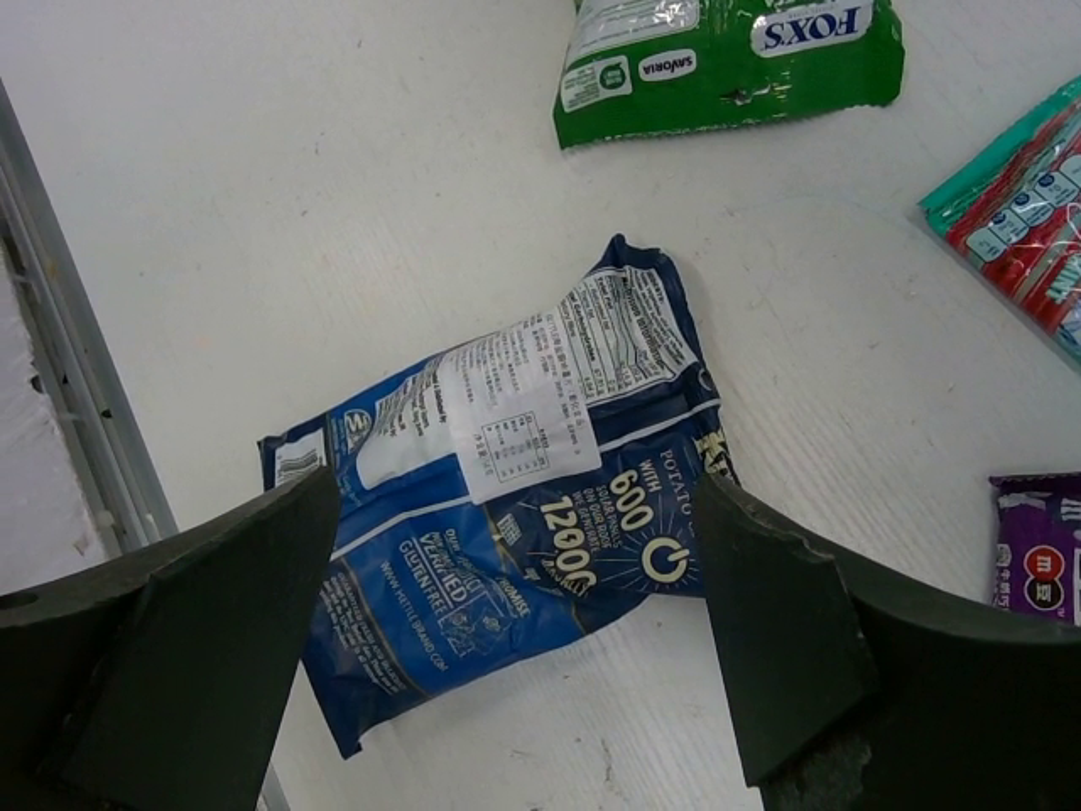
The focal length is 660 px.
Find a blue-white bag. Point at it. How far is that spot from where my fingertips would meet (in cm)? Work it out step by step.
Where the fingertips would meet: at (513, 489), depth ≈ 14.9 cm
Blue-white bag: at (519, 472), depth ≈ 24.4 cm
Forward = object depth − fingertip depth = 24.4 − 14.9 = 9.5 cm
Right of the fingertips ≈ -0.2 cm
Down from the fingertips ≈ 0.4 cm
Straight-line distance = √(forward² + right² + down²) = √(9.5² + (-0.2)² + 0.4²) = 9.5 cm
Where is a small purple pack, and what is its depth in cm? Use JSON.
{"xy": [1037, 561], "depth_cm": 21.3}
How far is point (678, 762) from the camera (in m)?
0.252
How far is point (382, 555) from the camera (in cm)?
25.5
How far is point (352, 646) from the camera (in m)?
0.250
